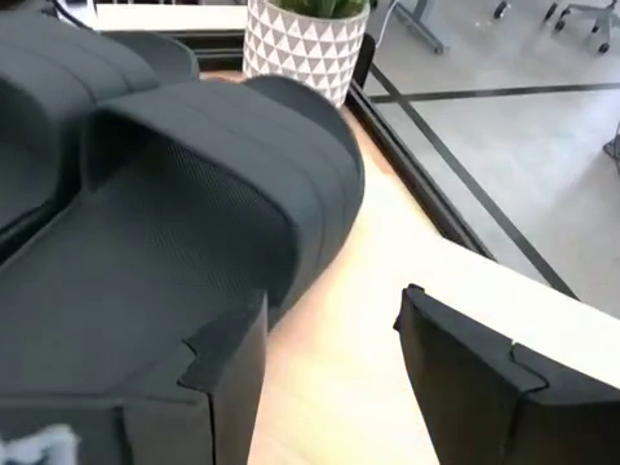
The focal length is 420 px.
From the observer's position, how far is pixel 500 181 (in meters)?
1.988

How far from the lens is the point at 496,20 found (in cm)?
332.7

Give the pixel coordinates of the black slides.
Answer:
(309, 194)

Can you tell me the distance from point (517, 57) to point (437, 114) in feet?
3.866

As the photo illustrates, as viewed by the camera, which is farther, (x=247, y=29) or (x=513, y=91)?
(x=513, y=91)

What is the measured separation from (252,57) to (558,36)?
148.48 inches

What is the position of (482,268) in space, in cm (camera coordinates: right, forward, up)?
(8.2, 20.3, -1.7)

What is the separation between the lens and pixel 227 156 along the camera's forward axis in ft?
0.420

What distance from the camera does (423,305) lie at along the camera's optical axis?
0.093 meters

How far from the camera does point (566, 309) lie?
0.649ft

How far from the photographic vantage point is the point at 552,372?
6.4cm

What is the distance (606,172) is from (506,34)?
152.6 centimetres

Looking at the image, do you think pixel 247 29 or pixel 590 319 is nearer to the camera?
pixel 590 319

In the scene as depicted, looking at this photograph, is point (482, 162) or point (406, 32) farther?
point (406, 32)

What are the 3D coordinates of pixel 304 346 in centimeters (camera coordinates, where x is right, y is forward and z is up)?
(-0.2, 15.6, -4.3)

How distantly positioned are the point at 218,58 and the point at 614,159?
8.282ft

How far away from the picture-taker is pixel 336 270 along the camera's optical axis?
0.182m

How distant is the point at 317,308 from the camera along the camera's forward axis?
0.168m
